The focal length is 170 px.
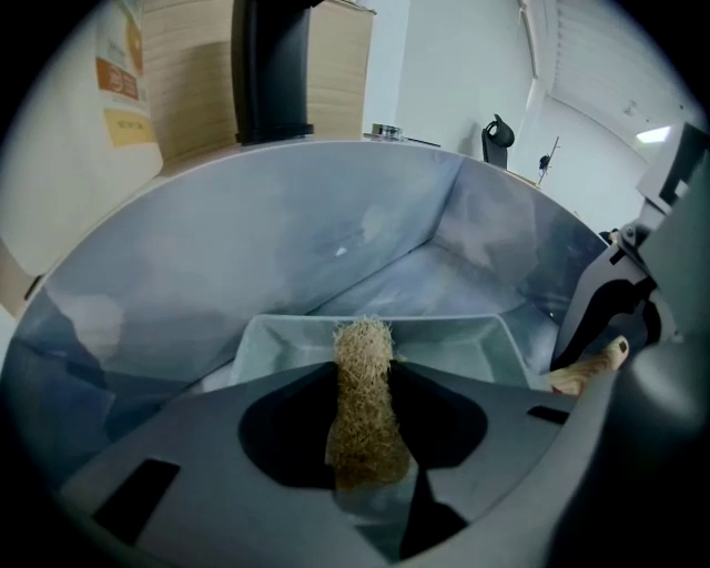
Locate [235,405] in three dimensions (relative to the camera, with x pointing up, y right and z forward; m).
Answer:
(-0.044, -0.044, 0.044)

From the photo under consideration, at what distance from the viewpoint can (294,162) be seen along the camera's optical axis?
0.212 ft

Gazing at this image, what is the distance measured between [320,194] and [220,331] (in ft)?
0.354

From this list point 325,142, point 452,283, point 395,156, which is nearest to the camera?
point 325,142

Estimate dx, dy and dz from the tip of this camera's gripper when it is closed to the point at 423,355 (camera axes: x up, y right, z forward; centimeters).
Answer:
(-0.8, 4.6, 1.9)

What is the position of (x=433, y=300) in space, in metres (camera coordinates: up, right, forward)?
(-0.019, 0.082, 0.173)

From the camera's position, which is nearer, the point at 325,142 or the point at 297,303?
the point at 325,142

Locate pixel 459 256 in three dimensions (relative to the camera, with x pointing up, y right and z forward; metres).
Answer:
(0.039, 0.153, 0.229)

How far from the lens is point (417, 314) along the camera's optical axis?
16.1 centimetres

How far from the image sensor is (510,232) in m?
0.162

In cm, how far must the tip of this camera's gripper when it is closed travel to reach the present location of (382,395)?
3.0

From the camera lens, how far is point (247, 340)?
95 millimetres

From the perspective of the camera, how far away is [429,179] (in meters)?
0.145

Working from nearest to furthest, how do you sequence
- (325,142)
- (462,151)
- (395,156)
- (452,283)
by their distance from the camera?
1. (325,142)
2. (395,156)
3. (452,283)
4. (462,151)

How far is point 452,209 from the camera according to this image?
21.0 centimetres

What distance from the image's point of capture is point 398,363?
0.091 m

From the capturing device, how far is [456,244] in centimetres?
23.0

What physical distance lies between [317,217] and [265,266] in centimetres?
4.2

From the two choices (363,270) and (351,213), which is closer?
(351,213)

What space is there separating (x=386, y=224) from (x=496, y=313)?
16.3 centimetres

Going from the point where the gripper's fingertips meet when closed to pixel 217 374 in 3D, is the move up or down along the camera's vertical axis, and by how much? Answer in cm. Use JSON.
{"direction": "down", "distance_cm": 2.4}

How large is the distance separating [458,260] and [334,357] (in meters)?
0.219

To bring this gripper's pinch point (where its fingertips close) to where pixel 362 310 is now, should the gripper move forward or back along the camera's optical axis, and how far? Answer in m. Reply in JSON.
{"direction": "forward", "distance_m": 0.052}

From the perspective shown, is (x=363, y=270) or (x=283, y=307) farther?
(x=363, y=270)

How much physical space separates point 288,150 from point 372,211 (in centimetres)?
7.6

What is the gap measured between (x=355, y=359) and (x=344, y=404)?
2.7cm

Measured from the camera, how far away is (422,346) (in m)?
0.134
